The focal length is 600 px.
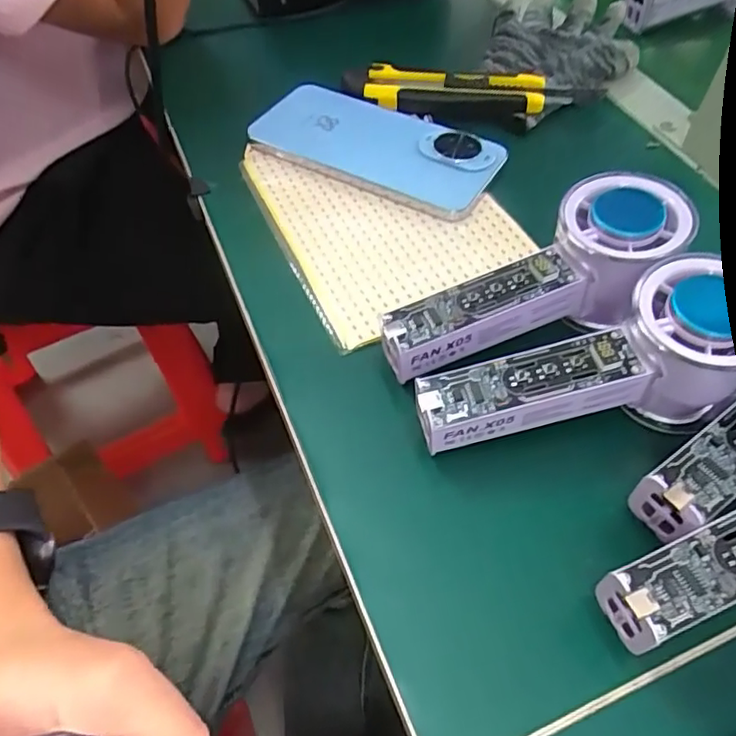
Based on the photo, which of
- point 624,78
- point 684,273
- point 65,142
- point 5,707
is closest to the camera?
point 5,707

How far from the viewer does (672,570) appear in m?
0.21

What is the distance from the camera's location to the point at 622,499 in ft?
0.84

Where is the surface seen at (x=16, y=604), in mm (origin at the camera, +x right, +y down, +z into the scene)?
(-125, 84, 216)

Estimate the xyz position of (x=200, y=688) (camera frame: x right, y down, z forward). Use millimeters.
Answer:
(-118, 227, 428)

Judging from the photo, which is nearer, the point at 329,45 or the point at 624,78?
the point at 624,78

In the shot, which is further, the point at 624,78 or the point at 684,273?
the point at 624,78

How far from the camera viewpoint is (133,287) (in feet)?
2.20

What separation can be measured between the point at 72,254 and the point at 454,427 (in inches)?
20.94

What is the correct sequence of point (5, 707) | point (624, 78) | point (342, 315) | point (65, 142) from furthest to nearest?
point (65, 142)
point (624, 78)
point (342, 315)
point (5, 707)

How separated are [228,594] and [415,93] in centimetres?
38.1

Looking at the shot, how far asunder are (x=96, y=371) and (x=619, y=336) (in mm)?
1113

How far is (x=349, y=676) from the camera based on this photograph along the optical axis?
61.2 cm

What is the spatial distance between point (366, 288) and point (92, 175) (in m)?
0.39

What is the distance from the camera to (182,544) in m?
0.45

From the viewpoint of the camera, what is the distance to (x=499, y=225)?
351 mm

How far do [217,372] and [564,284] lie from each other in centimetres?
75.8

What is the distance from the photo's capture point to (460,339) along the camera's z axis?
0.903 feet

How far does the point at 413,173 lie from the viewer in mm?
381

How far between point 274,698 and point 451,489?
0.75 meters

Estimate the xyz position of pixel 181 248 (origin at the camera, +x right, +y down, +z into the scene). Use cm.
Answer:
(-19.5, -12.5, 63.3)

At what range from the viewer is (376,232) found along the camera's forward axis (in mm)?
351

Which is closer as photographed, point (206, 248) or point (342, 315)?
point (342, 315)
